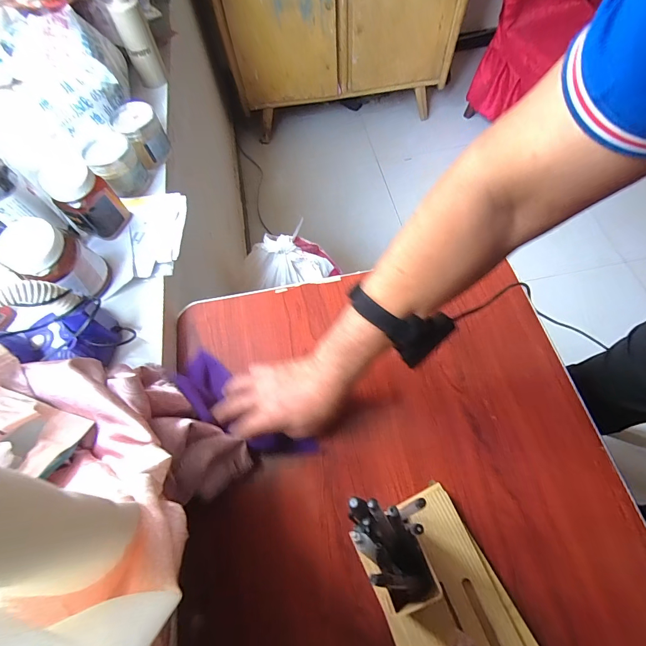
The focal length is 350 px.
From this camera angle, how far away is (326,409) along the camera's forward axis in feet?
1.324

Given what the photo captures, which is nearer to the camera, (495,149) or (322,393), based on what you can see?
(495,149)

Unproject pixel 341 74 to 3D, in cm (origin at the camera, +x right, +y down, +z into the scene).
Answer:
(8.2, -112.7, 158.7)

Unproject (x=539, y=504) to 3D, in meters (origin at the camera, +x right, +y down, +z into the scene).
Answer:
(0.262, 0.221, 0.425)

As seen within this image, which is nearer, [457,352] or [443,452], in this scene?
[443,452]

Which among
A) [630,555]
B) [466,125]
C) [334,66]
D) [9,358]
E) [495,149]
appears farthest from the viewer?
[466,125]

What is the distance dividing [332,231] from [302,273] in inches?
50.72

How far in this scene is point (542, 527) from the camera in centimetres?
41.4

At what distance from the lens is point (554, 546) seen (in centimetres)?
40.8

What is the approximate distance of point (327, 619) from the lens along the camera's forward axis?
0.384m

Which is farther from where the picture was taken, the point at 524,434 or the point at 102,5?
the point at 102,5

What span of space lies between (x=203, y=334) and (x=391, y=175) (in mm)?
1770

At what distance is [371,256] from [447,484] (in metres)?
1.808

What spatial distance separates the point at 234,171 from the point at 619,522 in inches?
68.66

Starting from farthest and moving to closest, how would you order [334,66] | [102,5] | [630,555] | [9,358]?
[334,66], [102,5], [630,555], [9,358]

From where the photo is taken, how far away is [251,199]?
5.993 ft

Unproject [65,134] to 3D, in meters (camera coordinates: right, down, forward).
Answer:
(-0.441, -0.323, 0.599)

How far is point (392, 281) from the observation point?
1.072 ft

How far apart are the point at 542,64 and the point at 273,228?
1.483 meters

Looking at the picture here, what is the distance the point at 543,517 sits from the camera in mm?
419

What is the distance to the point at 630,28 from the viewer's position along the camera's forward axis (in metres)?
0.176

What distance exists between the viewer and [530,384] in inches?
19.28

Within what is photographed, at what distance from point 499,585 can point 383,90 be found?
1.966 metres
